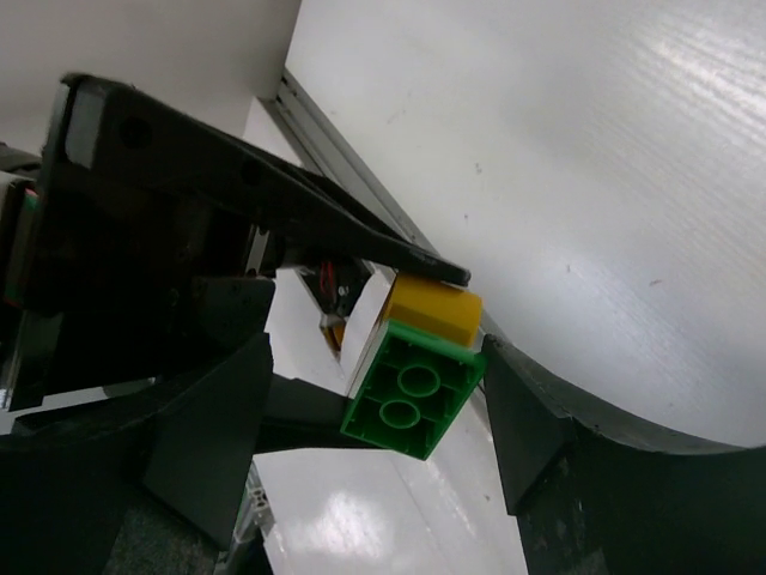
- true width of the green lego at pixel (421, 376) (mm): 32
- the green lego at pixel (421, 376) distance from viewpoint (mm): 146
